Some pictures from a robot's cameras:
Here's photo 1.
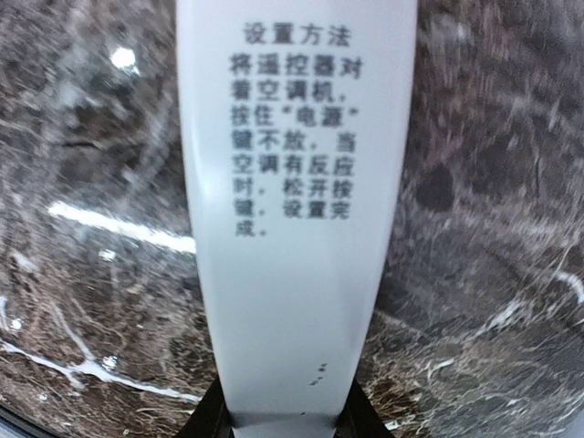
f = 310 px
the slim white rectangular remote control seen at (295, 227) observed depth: 41 millimetres
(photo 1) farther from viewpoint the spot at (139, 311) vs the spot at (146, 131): The spot at (139, 311)
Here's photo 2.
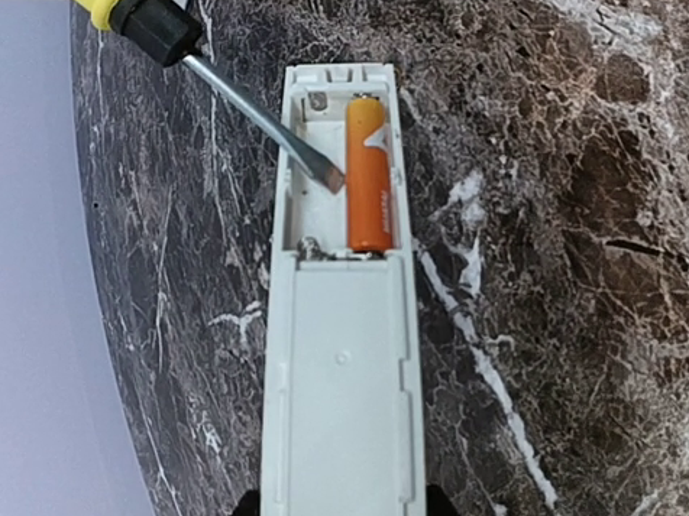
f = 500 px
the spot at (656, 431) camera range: 126 millimetres
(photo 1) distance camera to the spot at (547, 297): 116 millimetres
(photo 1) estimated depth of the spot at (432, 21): 79 millimetres
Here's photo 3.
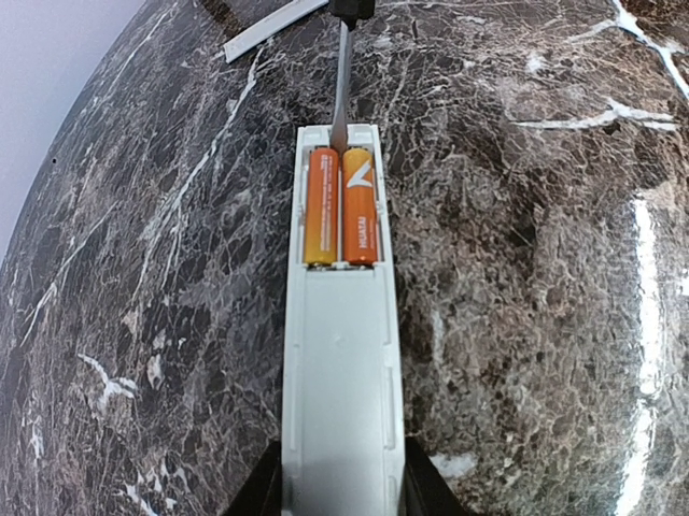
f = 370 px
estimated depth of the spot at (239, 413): 131 millimetres
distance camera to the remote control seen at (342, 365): 87 millimetres
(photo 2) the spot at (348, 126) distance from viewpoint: 117 millimetres
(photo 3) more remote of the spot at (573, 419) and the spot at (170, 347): The spot at (170, 347)
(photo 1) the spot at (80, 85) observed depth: 86 millimetres
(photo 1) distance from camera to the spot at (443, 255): 107 millimetres
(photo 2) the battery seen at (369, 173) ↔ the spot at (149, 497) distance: 561 millimetres
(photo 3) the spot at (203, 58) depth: 249 millimetres
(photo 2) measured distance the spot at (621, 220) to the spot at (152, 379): 417 millimetres
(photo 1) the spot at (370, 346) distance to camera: 121 millimetres
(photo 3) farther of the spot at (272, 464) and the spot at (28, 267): The spot at (28, 267)
